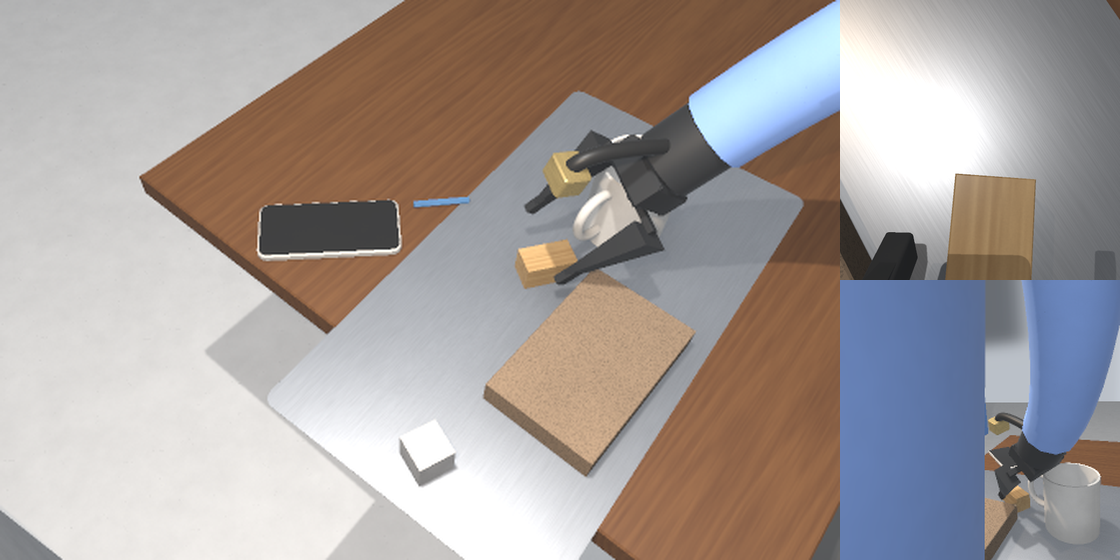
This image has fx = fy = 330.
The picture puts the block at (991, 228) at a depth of 0.112 m.
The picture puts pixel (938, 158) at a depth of 0.144 m.
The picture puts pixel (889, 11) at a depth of 0.155 m.
